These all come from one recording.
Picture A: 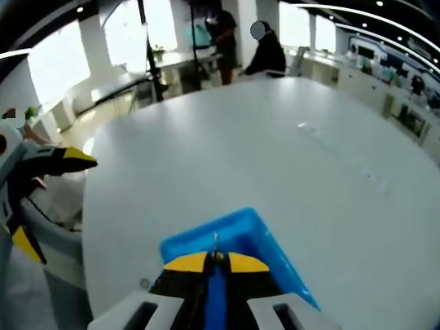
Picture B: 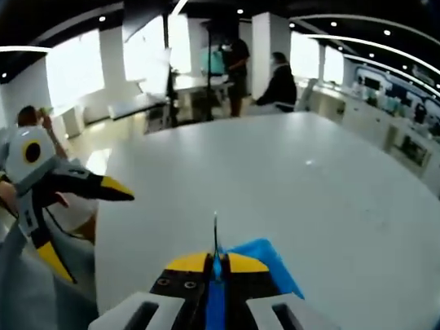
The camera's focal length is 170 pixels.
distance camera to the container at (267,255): 0.22 meters
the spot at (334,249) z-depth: 0.24 meters
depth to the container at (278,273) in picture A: 0.17 meters
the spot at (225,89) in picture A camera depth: 0.70 meters
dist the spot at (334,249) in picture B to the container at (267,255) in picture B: 0.15 meters
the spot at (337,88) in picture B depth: 3.53 meters
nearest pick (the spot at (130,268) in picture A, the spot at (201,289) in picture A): the spot at (201,289) in picture A
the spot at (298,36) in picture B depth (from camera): 3.31 meters
